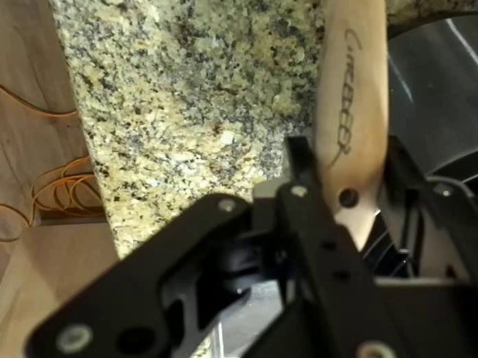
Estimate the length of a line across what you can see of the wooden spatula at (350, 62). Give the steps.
Actual size ≈ 2.1 cm
Endpoints: (321, 61), (387, 64)
Apparent size = √((387 - 321)² + (64 - 61)²) = 66 px
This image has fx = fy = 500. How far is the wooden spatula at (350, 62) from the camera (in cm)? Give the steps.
Depth = focal length · actual size / apparent size = 500 · 2.1 / 66 = 15.9 cm
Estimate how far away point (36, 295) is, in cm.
143.9
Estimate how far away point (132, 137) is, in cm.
47.3
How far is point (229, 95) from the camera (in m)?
0.450
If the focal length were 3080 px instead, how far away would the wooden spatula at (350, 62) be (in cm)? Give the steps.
Depth = focal length · actual size / apparent size = 3080 · 2.1 / 66 = 98.0 cm
